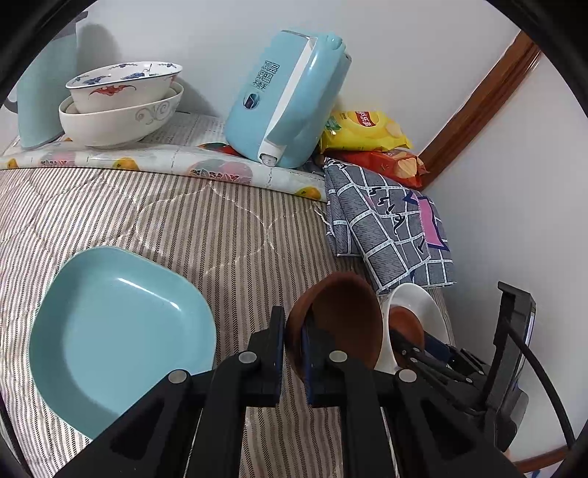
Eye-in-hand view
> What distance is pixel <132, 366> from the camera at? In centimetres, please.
~12.2 cm
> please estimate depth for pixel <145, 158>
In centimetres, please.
~21.0 cm
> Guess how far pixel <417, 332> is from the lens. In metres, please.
~0.210 m
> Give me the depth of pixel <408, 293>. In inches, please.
~9.3 in
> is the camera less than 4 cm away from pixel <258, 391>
Nope
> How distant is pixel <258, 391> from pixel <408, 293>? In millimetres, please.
~226 mm
